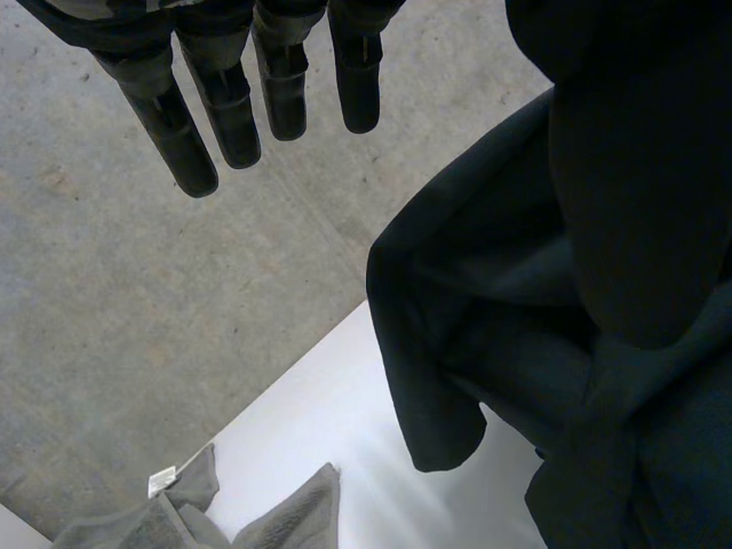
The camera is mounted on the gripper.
### Depth reading at pixel x=31, y=120? In metres, please. Digits only.
0.570

### Depth reading at pixel x=80, y=159? In metres, please. Digits only.
0.592

### Depth reading at pixel x=63, y=526? In metres, please. Digits only.
0.609

### Depth reading at pixel x=208, y=490? In metres, please. Digits only.
0.512

### Depth reading at pixel x=518, y=443? In metres, please. Digits only.
0.290

### Depth reading at pixel x=256, y=279? In metres, please. Digits only.
0.682

